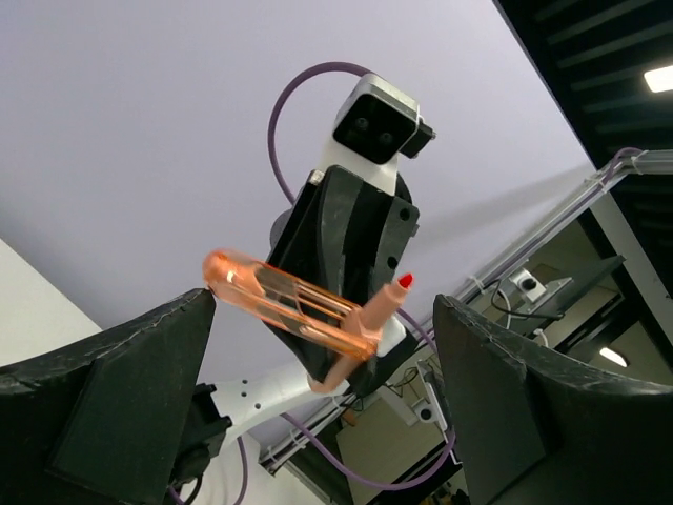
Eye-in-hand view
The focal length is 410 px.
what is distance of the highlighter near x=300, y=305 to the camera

approx. 16.9 cm

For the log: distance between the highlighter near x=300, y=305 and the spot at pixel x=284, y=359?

approx. 65.4 cm

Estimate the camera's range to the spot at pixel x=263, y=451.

approx. 80.8 cm

